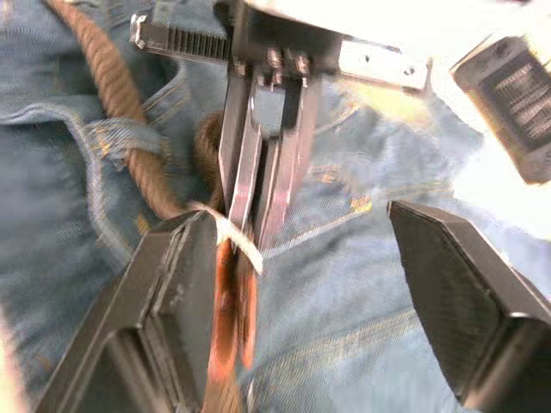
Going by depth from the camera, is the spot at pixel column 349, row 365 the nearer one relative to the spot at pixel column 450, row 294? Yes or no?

No

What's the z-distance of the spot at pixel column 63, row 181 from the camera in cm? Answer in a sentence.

The camera sees the spot at pixel column 63, row 181 at a depth of 15.4 centimetres.

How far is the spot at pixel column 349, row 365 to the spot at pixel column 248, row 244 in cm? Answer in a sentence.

The direct distance between the spot at pixel column 349, row 365 and the spot at pixel column 248, row 244 works out to 9.9 centimetres.

